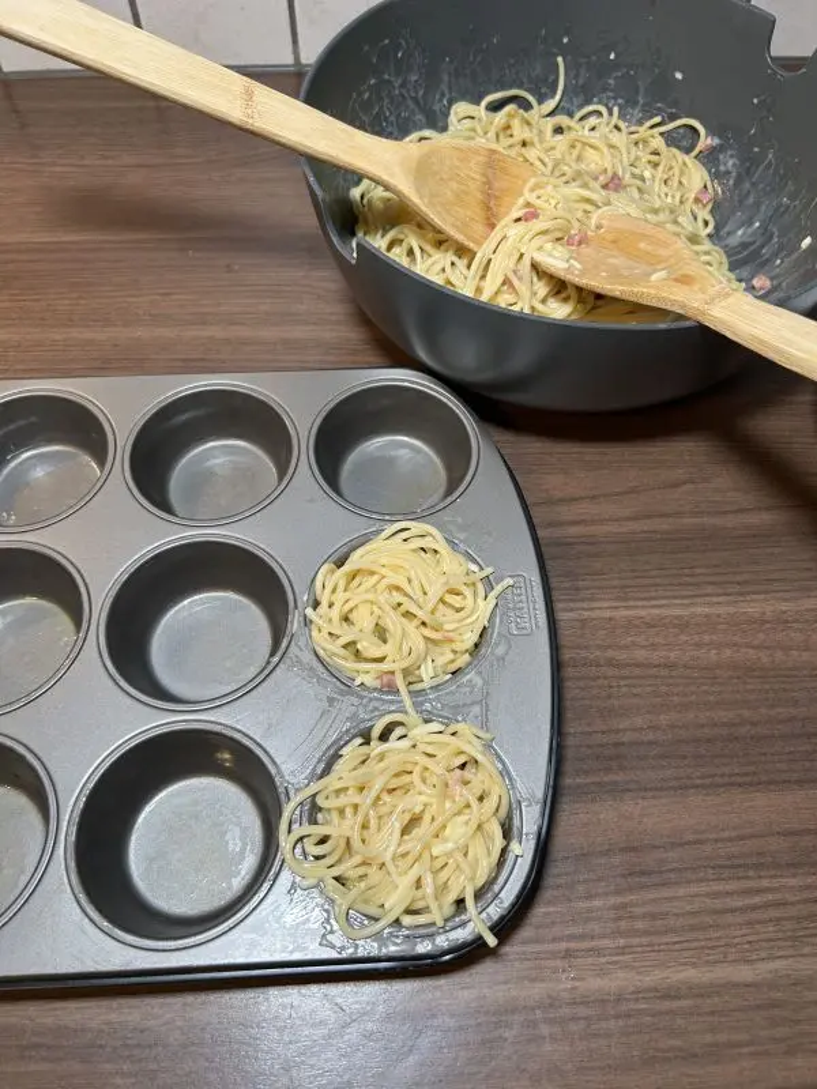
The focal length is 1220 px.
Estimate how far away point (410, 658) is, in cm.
39.0
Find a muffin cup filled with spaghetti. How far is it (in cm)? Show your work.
Location: (405, 828)
Edges: (309, 882), (497, 765)
Size in the image = √((497 − 309)² + (882 − 765)²) = 221 px
Physical size ≈ 6.6 cm
Depth = focal length × physical size ÷ size in the image = 1220 × 6.6 ÷ 221 = 36.4 cm
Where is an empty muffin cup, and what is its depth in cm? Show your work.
Location: (174, 836)
Edges: (104, 929), (248, 738)
Size in the image = √((248 − 104)² + (929 − 738)²) = 239 px
Physical size ≈ 7.6 cm
Depth = focal length × physical size ÷ size in the image = 1220 × 7.6 ÷ 239 = 38.8 cm
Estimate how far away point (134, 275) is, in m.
0.502
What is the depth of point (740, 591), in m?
0.423
